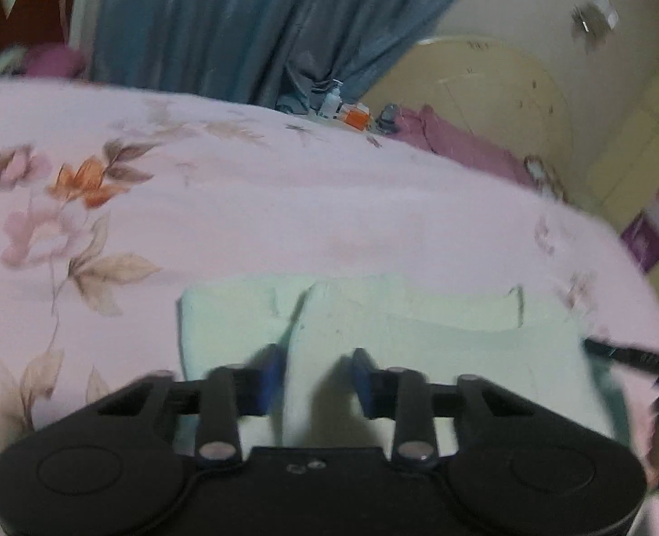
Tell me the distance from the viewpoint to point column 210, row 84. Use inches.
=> I'd say 45.8 inches.
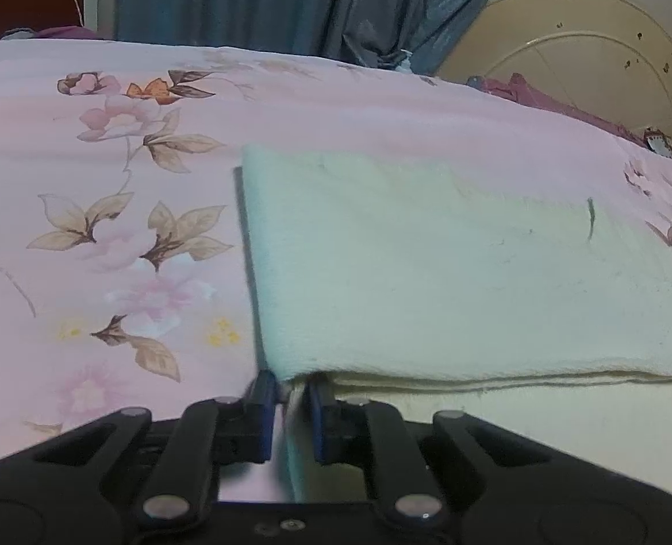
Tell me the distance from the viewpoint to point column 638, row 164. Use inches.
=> I'd say 19.8 inches.
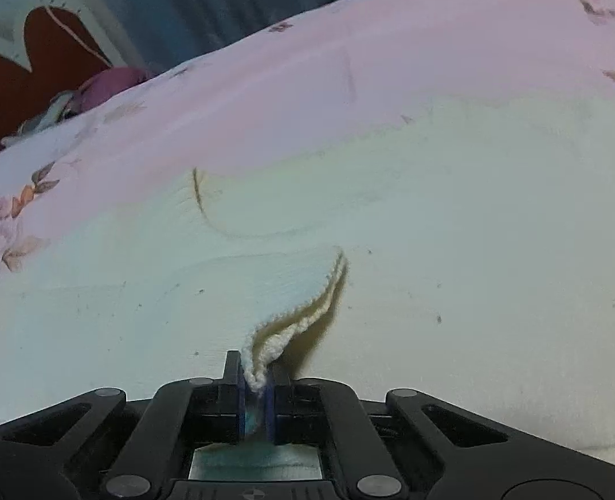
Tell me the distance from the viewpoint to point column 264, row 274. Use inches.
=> I'd say 6.8 inches.
